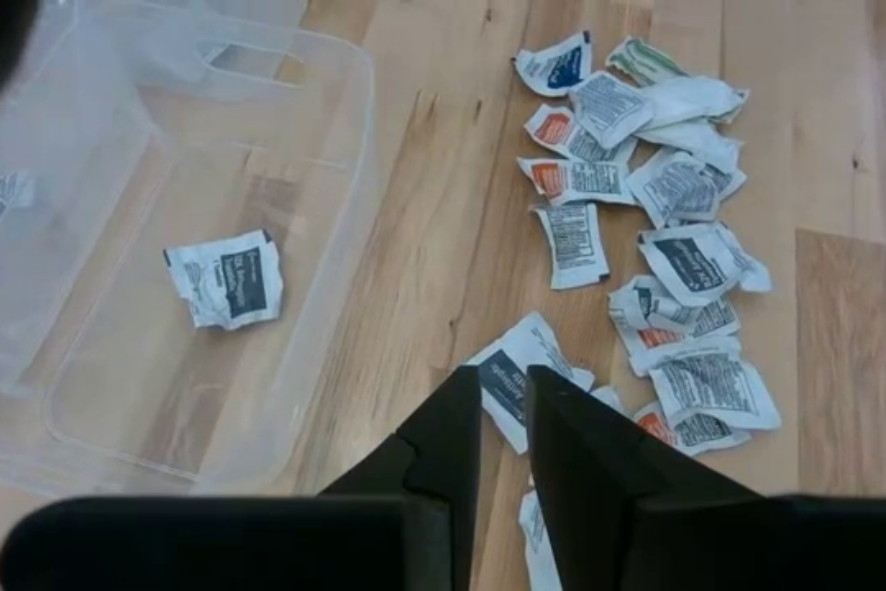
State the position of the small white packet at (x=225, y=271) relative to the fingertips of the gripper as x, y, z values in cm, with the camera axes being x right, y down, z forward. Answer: (-12.5, -3.3, 15.5)
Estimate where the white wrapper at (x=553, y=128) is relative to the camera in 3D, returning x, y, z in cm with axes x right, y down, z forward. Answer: (5.5, -9.8, 30.2)
